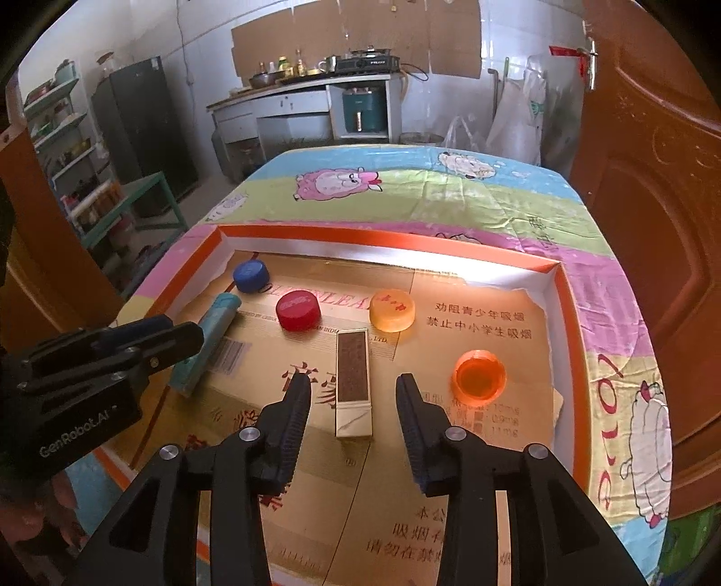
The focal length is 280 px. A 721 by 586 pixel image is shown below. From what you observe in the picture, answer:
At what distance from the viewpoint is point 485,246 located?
179 mm

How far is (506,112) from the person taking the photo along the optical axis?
2.986 feet

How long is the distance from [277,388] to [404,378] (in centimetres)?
8.2

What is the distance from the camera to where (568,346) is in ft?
0.437

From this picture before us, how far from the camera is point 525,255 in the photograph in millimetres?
170

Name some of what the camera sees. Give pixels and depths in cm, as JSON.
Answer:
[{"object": "gold matchbox-like box", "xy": [354, 383], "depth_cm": 13.4}, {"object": "upturned orange cap", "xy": [479, 373], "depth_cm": 13.8}, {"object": "kitchen counter", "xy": [298, 90], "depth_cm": 117.4}]

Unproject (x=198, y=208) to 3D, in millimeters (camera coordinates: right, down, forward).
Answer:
(-1248, -793, 1864)

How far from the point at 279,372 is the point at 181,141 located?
2.821 meters

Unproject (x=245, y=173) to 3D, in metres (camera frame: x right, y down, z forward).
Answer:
(-0.815, -1.003, 1.777)

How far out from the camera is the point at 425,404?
9.4 cm

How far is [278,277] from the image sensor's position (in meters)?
0.224

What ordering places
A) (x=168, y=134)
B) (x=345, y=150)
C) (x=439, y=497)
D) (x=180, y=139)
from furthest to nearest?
1. (x=180, y=139)
2. (x=168, y=134)
3. (x=345, y=150)
4. (x=439, y=497)

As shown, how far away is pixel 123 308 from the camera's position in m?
0.228

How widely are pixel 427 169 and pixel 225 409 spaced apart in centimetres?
37.0

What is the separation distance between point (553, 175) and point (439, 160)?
0.211 metres

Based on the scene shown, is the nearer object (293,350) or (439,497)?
(439,497)

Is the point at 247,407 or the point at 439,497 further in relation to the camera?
the point at 247,407

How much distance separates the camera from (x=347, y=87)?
3.949 ft
